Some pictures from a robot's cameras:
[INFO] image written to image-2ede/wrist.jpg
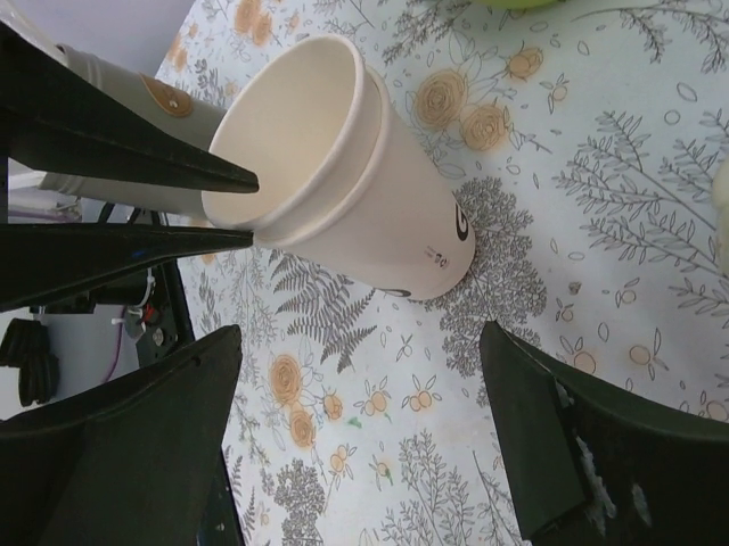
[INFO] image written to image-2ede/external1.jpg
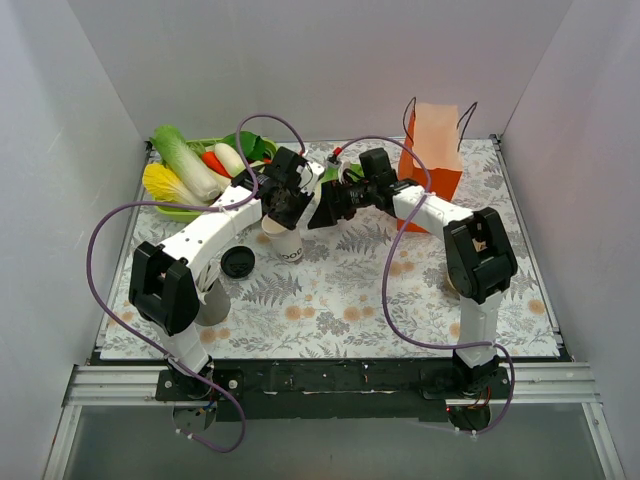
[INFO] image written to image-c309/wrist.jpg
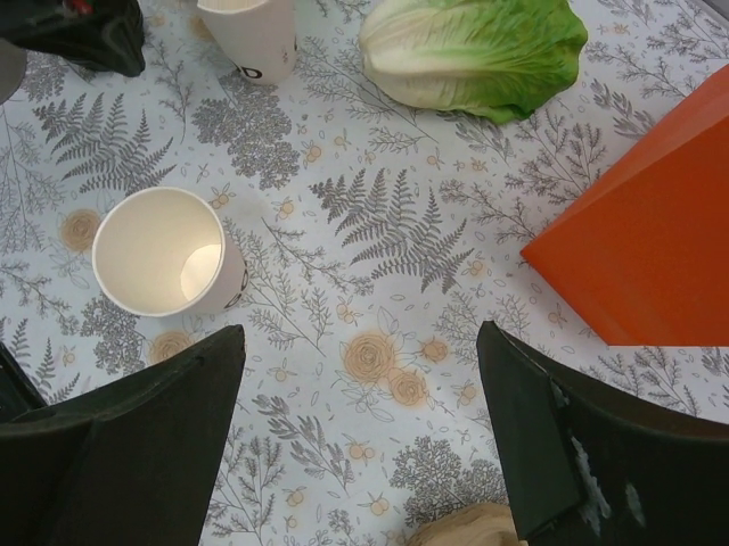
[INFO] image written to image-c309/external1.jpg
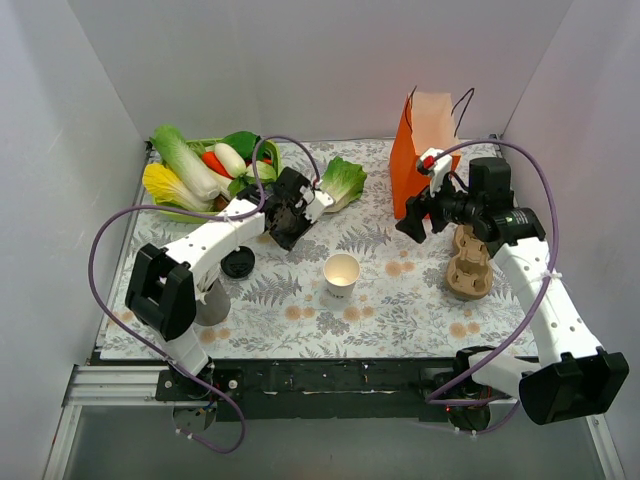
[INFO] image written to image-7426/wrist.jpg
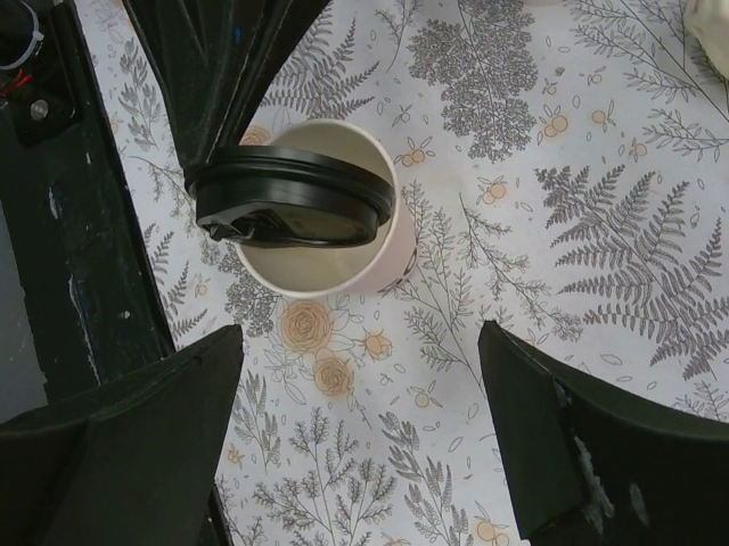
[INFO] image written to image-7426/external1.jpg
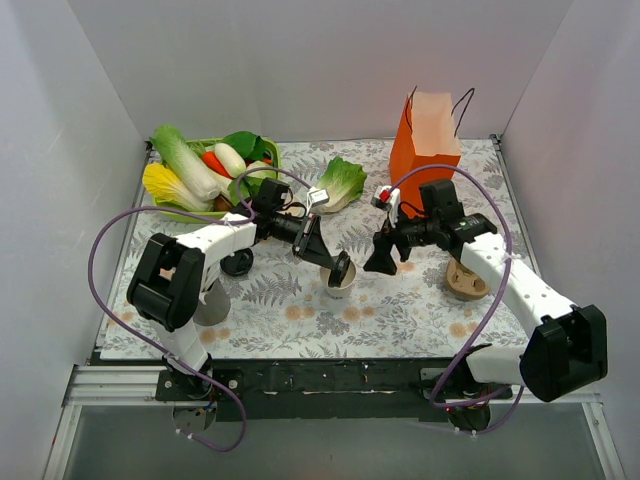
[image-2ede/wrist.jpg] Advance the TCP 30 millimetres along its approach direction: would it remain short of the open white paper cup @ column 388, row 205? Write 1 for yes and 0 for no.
1

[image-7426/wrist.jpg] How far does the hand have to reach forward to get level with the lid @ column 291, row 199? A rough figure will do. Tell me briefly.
Approximately 42 millimetres.

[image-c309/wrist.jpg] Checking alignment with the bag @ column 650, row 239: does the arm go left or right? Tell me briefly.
From what I can see, right.

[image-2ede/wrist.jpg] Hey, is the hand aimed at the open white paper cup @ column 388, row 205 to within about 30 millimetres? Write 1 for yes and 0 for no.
1

